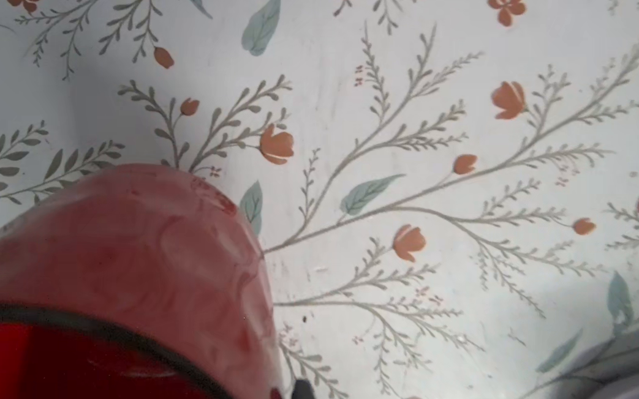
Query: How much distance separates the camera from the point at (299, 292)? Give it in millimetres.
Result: The point at (299, 292) sits about 197 mm away.
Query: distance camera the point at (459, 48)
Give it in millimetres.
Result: Roughly 188 mm from the viewpoint.
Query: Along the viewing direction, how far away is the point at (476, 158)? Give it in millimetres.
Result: Around 196 mm.
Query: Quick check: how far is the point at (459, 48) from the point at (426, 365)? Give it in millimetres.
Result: 139 mm or so.
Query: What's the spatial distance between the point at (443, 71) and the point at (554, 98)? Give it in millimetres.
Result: It comes to 52 mm.
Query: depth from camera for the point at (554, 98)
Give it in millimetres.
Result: 196 mm, roughly.
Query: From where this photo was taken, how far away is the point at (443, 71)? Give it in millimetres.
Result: The point at (443, 71) sits about 188 mm away.
